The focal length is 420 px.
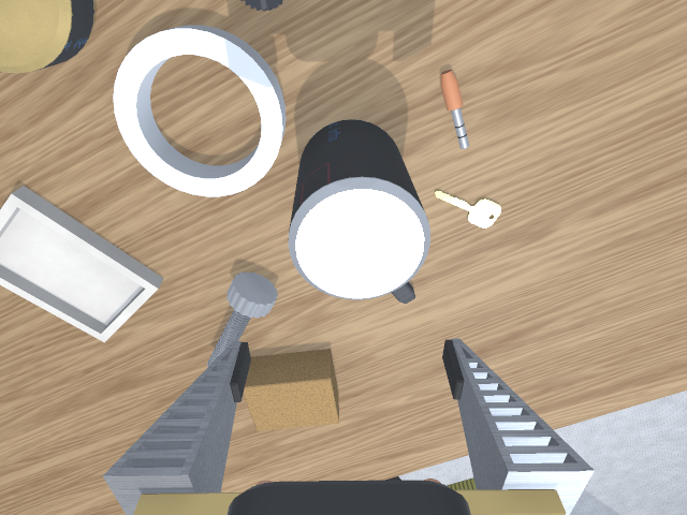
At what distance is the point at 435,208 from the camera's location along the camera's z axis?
0.33 metres

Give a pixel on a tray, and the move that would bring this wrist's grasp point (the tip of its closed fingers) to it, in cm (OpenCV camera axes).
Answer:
(69, 267), offset (-22.5, -2.3, 19.8)

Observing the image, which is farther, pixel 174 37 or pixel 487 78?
pixel 487 78

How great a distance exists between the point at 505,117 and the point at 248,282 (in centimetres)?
22.8

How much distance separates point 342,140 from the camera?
0.815 ft

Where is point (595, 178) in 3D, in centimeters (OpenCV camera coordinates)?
(19.0, -6.0, 31.8)

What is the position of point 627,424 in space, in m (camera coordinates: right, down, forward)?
(1.007, 0.592, 1.491)

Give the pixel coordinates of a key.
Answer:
[474,210]

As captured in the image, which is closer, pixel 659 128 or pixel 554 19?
pixel 554 19

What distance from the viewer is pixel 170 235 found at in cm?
33.3

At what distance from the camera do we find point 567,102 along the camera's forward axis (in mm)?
286

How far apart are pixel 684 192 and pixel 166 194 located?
39.7 cm

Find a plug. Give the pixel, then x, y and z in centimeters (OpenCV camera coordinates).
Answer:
(454,104), at (7.2, -10.0, 27.4)

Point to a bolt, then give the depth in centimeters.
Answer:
(248, 302), 32.4 centimeters

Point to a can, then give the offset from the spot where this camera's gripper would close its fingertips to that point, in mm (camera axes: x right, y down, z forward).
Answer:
(356,214), offset (6, -53, 59)

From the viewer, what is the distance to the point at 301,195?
0.715ft

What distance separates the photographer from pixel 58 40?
0.746ft

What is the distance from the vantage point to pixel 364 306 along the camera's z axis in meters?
0.38

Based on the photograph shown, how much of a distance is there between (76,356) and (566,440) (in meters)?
1.66

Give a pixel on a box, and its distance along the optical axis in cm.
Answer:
(292, 391), 38.2 cm

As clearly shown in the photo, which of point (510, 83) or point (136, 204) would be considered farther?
point (136, 204)

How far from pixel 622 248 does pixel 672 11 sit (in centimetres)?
17.5

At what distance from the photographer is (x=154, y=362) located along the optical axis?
410mm
